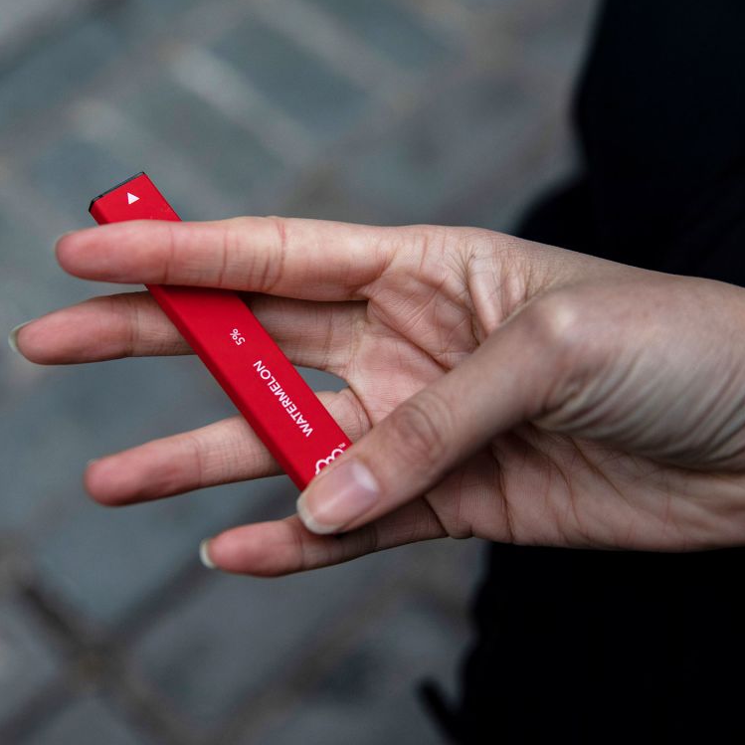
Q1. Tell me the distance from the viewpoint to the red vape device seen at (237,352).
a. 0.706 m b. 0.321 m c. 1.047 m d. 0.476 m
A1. b. 0.321 m

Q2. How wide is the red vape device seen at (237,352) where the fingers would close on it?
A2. 0.015 m

